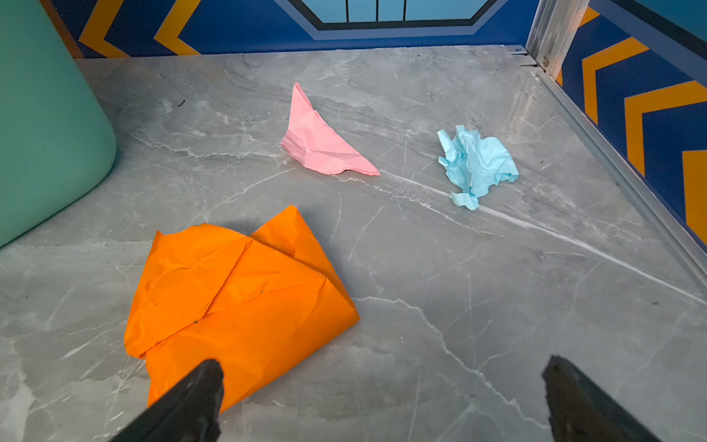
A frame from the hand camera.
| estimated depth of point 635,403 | 16.0 cm |
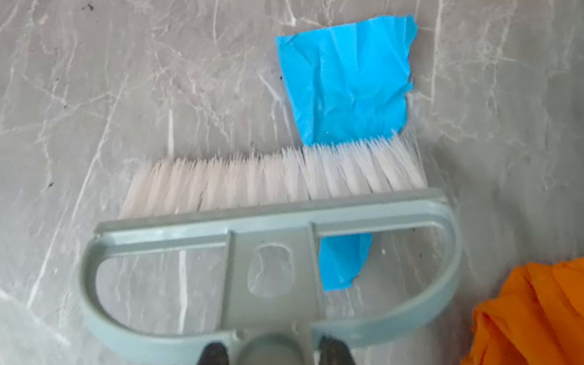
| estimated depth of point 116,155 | 20.4 cm |
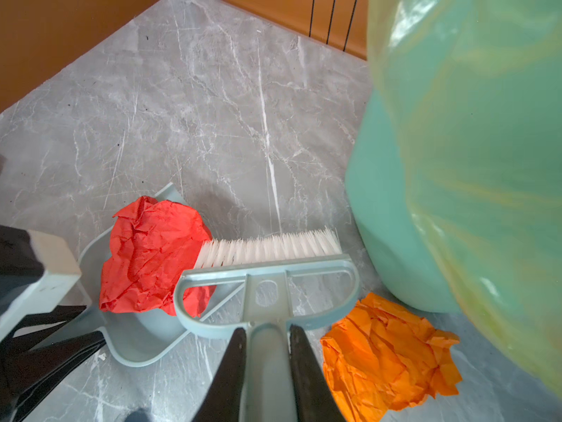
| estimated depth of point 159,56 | 40.1 cm |
